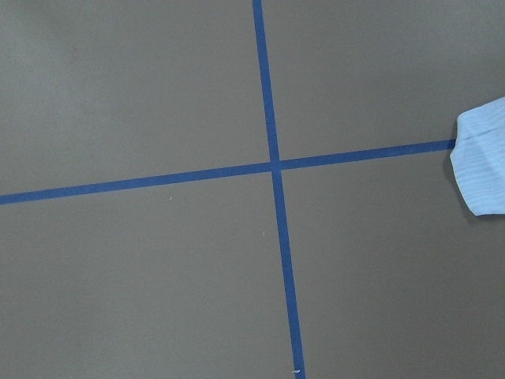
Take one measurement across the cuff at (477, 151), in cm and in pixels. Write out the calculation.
Real span ≈ 11.0 cm
Opposite edges: (477, 107), (477, 215)
Span in the image = 215 − 107 = 108 px
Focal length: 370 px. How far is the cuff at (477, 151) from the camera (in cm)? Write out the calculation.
Distance from the camera = focal length × real span ÷ span in the image = 370 × 11.0 ÷ 108 = 37.7 cm
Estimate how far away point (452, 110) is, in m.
0.377
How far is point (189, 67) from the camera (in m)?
0.403
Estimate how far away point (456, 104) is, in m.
0.378
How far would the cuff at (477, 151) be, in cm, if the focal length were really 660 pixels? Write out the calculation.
Distance from the camera = focal length × real span ÷ span in the image = 660 × 11.0 ÷ 108 = 67.2 cm
